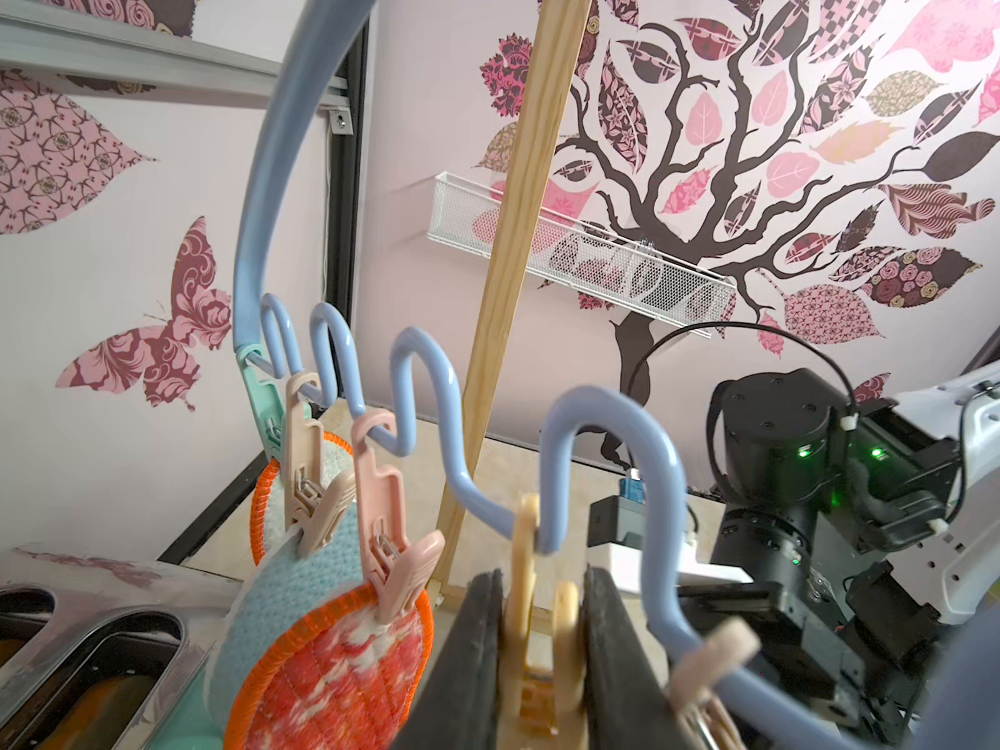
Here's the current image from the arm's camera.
TCP delta to the apparently empty beige plastic clothespin seen at <529, 552> (centimeters; count left and down and forward as positive): [0.1, -2.1, -0.6]
